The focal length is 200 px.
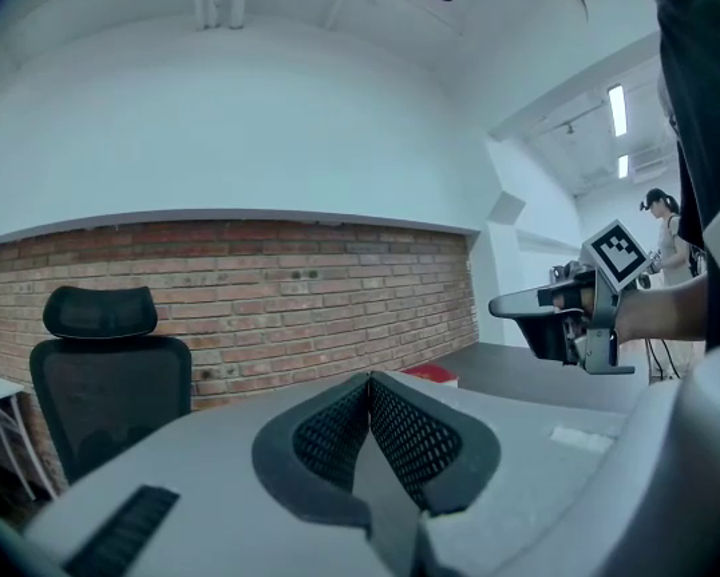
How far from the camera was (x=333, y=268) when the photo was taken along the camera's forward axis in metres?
0.92

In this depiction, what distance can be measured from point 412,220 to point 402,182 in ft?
0.70

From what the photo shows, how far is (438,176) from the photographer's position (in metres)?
1.08

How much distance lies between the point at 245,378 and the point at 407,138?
148.9 centimetres

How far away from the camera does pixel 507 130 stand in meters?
1.03

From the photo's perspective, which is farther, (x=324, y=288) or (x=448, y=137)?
(x=448, y=137)

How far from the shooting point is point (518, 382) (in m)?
0.53

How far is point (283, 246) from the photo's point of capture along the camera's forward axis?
0.83 m

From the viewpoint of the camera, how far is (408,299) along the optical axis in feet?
3.51

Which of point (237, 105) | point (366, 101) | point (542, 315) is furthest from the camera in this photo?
point (366, 101)

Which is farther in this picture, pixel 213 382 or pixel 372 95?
pixel 372 95

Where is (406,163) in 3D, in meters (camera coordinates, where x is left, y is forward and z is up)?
(-0.252, 0.982, 0.690)

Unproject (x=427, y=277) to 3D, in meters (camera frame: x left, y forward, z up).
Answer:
(-0.394, 1.141, 0.059)

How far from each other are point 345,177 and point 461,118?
1.33m

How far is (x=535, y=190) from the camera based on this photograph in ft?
6.57

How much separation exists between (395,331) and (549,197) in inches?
136.34

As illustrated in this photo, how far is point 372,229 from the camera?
3.340 feet

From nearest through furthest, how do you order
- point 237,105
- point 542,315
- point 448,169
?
point 542,315, point 237,105, point 448,169

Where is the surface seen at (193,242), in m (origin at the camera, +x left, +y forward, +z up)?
(0.674, 0.681, 0.169)

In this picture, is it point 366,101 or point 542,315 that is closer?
point 542,315

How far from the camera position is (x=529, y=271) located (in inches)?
70.41

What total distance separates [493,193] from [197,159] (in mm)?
1580

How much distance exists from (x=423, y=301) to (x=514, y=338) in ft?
2.52
